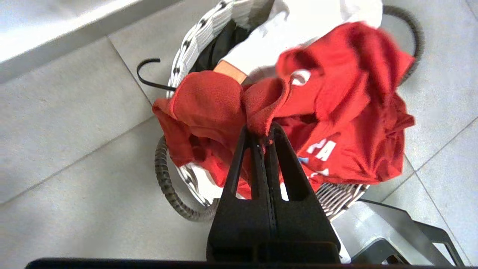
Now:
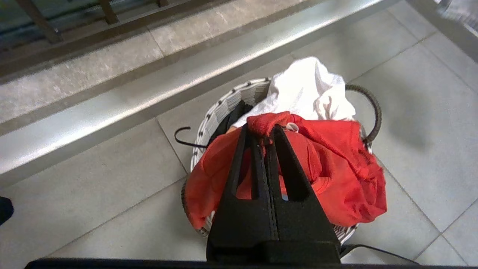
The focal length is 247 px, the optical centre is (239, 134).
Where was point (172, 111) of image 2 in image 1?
[130, 29]
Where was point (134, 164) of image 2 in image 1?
[86, 100]
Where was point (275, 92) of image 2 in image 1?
[284, 11]
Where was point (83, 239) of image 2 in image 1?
[32, 192]
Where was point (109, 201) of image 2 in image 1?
[59, 148]
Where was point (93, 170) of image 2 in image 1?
[29, 108]
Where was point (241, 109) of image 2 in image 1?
[231, 33]
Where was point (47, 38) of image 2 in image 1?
out of view
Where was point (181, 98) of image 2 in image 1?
[141, 10]
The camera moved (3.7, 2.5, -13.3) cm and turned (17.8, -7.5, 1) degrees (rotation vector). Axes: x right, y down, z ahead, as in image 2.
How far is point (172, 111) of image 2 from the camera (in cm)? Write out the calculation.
Same point in image 1: (130, 29)
Lens distortion: small
Corrected for the turn = (130, 29) rotated by (-17.8, 7.5, -1) degrees = (172, 115)
Shift in y = 115 - 111 = 4 px, too small to triangulate
Depth by eye ≈ 86.4 cm
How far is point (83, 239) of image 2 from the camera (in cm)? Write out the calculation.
Same point in image 1: (32, 192)
Lens distortion: small
Corrected for the turn = (32, 192) rotated by (-17.8, 7.5, -1) degrees = (62, 275)
Shift in y = 275 - 239 = 36 px
Pixels from centre = 275 - 134 = 141 px
Depth = (focal length × move down - pixels from centre × move ahead) / shift = (247 × 2.5 - 141 × (-13.3)) / 36 = (617.5 - (-1875.3)) / 36 = 2492.8 / 36 = 69.2 cm
